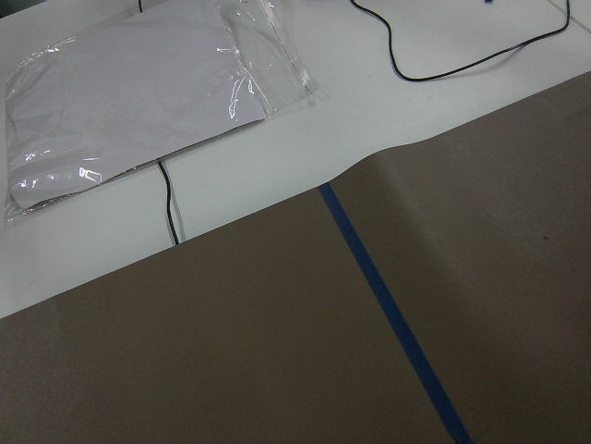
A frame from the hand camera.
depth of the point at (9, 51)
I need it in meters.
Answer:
0.708m
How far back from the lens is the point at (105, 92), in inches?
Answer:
23.9in
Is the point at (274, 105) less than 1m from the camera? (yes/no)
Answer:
Yes
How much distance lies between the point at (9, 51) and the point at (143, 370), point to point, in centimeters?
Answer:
67.4cm
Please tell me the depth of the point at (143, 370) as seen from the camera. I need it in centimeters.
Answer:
30.0cm
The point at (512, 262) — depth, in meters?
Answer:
0.296m
